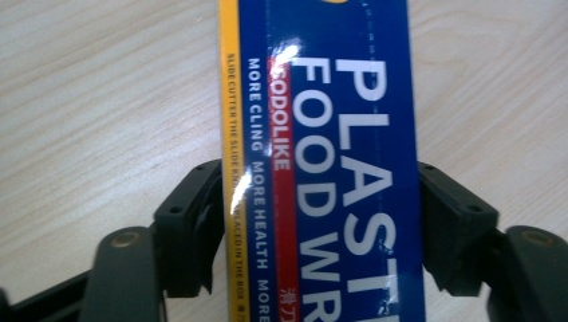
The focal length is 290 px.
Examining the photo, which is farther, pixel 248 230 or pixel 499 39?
pixel 499 39

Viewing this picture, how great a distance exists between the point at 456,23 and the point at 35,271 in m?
0.21

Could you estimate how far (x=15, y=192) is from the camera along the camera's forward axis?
0.11 metres

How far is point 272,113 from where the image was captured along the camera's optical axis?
0.07 m

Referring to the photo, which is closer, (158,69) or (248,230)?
(248,230)

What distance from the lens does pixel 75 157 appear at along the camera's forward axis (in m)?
0.11

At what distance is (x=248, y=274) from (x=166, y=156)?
2.88 inches

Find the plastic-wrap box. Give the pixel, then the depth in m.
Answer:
[322, 161], 0.065 m

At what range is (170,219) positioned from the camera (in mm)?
65

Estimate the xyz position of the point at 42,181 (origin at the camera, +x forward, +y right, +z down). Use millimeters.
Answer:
(109, -92, 8)

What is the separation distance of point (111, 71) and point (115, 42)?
0.47 inches

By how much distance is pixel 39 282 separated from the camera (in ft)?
0.36

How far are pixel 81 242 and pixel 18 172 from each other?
0.113 feet

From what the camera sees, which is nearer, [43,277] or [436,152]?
[43,277]

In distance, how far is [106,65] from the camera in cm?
11.4

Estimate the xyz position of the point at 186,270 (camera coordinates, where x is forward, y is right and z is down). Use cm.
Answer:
(6.8, -2.3, 2.6)

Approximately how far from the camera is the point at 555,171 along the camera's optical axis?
14.5 cm

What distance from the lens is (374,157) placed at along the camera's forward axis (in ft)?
0.22
